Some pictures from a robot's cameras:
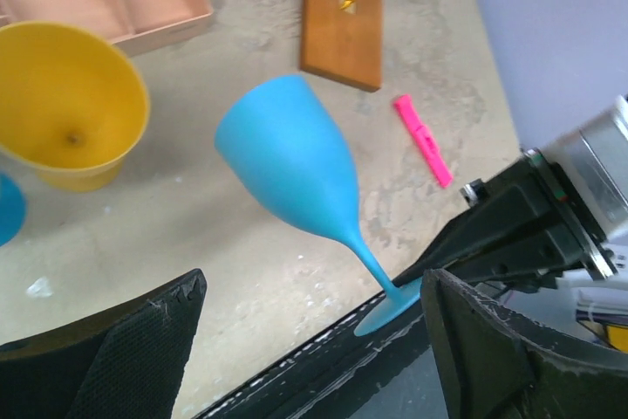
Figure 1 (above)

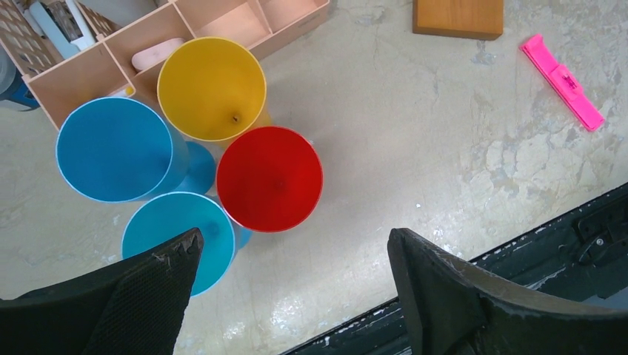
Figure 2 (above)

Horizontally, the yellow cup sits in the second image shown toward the left.
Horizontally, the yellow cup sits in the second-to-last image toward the left.
